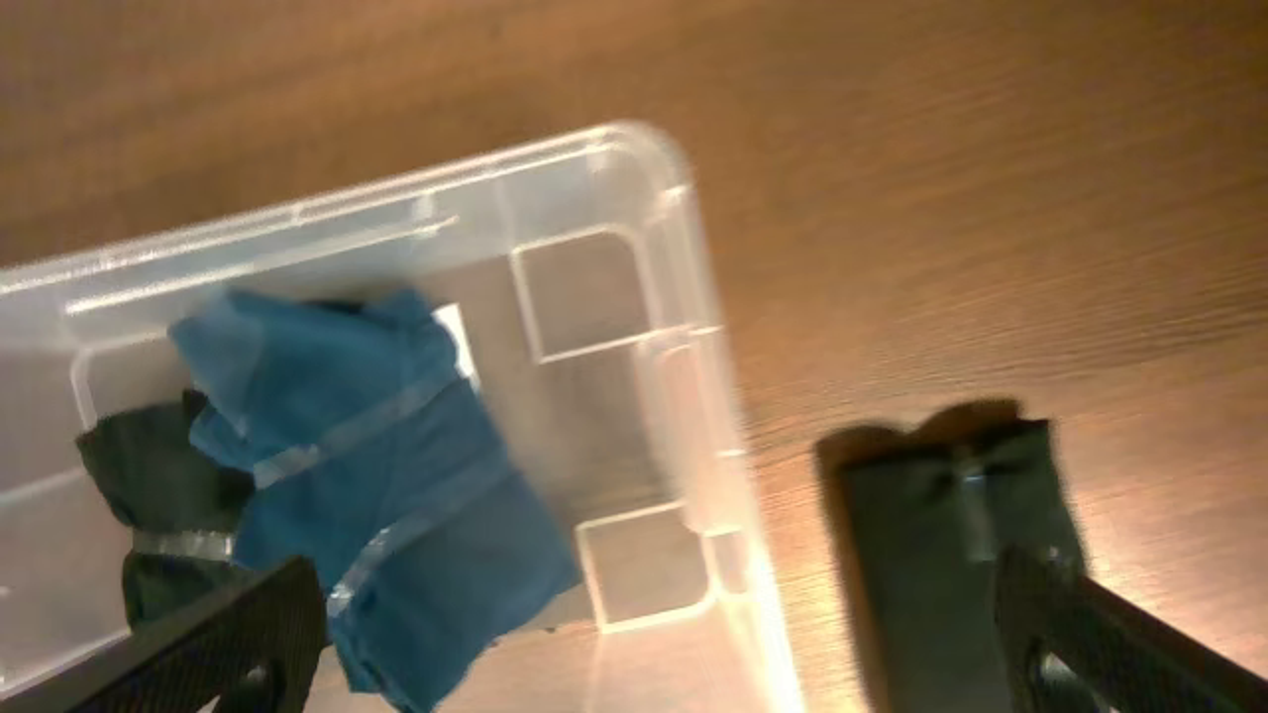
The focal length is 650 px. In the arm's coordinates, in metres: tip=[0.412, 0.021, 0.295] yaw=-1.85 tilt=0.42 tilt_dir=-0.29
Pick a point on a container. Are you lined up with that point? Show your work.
Container: at (640, 424)
Spot straight below the gripper: (627, 406)
Offset right in the picture ≈ 0.008 m
Offset up in the picture ≈ -0.011 m
Picture right, in the arm's axes = (cos(yaw), sin(yaw)) = (cos(-1.85), sin(-1.85)) = (-0.276, -0.961)
Picture up, in the arm's axes = (-sin(yaw), cos(yaw)) = (0.961, -0.276)
Move = offset right * picture right + offset up * picture up = 0.008 * (-0.276, -0.961) + (-0.011) * (0.961, -0.276) = (-0.013, -0.005) m
New position = tip + move = (0.412, 0.021) + (-0.013, -0.005) = (0.399, 0.016) m
Length of the move = sqrt((-0.013)^2 + (-0.005)^2) = 0.014 m
Lined up (within 0.02 m)? 0.014 < 0.02, so yes
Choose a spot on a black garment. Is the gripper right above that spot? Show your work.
Black garment: at (926, 545)
Spot straight below the gripper: (627, 406)
Offset right in the picture ≈ 0.180 m
Offset up in the picture ≈ -0.081 m
Picture right, in the arm's axes = (cos(yaw), sin(yaw)) = (cos(-1.85), sin(-1.85)) = (-0.276, -0.961)
Picture up, in the arm's axes = (-sin(yaw), cos(yaw)) = (0.961, -0.276)
Move = offset right * picture right + offset up * picture up = 0.180 * (-0.276, -0.961) + (-0.081) * (0.961, -0.276) = (-0.128, -0.151) m
New position = tip + move = (0.412, 0.021) + (-0.128, -0.151) = (0.284, -0.130) m
Length of the move = sqrt((-0.128)^2 + (-0.151)^2) = 0.198 m
Lined up (within 0.02 m)? 0.198 >= 0.02, so no
